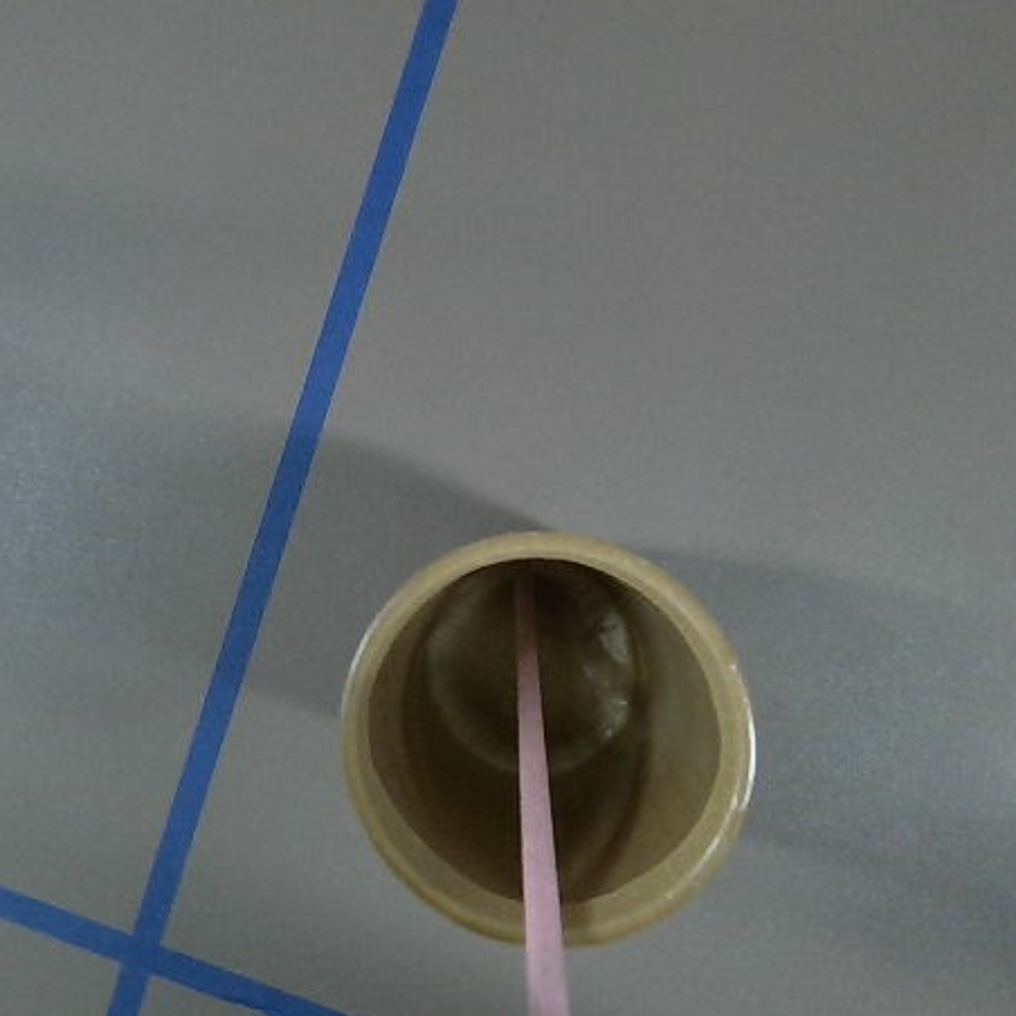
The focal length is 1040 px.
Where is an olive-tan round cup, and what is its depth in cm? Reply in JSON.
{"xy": [646, 697], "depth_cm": 30.3}
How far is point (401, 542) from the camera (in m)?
0.337
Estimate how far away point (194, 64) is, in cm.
34.3
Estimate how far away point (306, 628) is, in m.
0.340
